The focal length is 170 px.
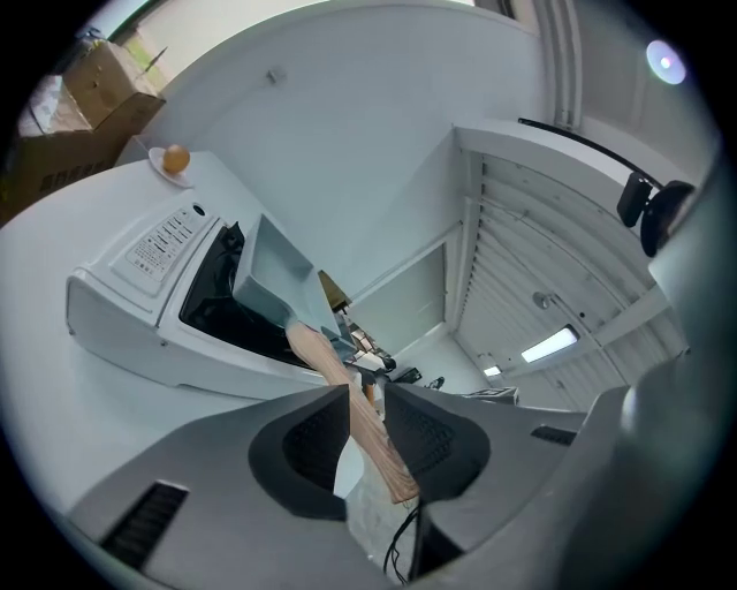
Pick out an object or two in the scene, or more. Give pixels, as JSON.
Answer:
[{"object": "plate", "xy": [158, 165]}, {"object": "handle", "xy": [327, 357]}]

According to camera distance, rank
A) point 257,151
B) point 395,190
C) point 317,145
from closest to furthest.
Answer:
point 257,151, point 317,145, point 395,190

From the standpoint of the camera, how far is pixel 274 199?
958mm

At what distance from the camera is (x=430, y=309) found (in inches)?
151.45

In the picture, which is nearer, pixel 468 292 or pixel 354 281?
pixel 354 281

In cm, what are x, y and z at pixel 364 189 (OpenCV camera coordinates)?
(-3.0, -80.1, 118.9)

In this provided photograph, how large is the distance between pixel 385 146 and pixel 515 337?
11.203 feet

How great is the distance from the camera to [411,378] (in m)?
4.906

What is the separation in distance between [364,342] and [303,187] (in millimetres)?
2286

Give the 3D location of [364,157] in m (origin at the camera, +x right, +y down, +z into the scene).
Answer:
(-0.027, -0.960, 1.017)

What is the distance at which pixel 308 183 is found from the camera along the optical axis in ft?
3.241

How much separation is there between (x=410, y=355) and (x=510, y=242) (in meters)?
4.362

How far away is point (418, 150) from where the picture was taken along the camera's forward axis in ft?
3.671

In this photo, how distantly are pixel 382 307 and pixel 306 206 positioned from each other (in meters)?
2.036

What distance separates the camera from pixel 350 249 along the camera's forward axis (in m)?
1.518

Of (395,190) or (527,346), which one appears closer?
(395,190)

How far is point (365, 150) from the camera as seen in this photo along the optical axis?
984mm

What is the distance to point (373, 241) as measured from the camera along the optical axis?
1577 mm
